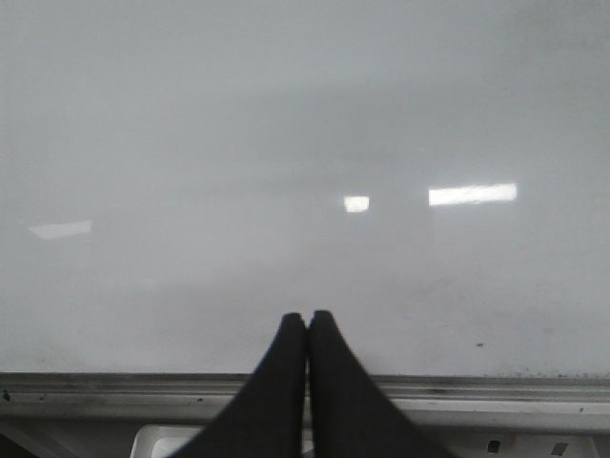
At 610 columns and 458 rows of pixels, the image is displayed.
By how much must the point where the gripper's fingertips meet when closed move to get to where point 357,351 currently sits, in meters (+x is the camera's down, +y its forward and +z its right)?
(0.019, 0.063, 0.018)

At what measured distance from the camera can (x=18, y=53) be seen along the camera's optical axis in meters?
0.196

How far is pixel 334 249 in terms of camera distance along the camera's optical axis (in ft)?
0.596

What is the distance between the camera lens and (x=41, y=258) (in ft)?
0.665

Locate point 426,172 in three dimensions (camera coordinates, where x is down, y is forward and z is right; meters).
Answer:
(-0.017, 0.173, 0.044)

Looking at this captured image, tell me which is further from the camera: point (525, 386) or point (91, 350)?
point (91, 350)

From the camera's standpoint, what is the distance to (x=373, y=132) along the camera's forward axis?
0.175 metres

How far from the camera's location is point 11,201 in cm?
20.3

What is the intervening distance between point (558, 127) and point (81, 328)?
0.673ft

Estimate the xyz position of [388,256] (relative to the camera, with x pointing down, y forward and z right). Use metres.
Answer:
(0.014, 0.178, 0.030)

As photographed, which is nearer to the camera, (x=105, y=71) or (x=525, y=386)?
(x=525, y=386)

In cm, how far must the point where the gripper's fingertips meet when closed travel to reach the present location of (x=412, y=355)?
7.3

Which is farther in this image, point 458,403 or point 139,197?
point 139,197

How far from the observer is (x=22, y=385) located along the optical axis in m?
0.206

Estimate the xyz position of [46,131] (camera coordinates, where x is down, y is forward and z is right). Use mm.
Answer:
(-37, 197, -110)

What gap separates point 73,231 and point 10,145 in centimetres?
4.5

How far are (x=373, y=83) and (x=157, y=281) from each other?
0.118 m

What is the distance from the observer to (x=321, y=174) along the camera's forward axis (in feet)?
0.590

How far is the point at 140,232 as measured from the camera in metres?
0.195

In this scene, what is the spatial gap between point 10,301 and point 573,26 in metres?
0.248

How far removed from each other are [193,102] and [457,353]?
139 mm

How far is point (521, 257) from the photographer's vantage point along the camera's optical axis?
170 millimetres

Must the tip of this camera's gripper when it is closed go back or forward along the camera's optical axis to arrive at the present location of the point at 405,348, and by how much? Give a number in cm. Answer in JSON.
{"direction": "forward", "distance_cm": 6.0}

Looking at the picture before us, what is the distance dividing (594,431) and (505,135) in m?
0.105

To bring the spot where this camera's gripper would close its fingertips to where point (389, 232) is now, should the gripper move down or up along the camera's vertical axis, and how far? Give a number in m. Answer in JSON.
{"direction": "up", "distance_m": 0.027}
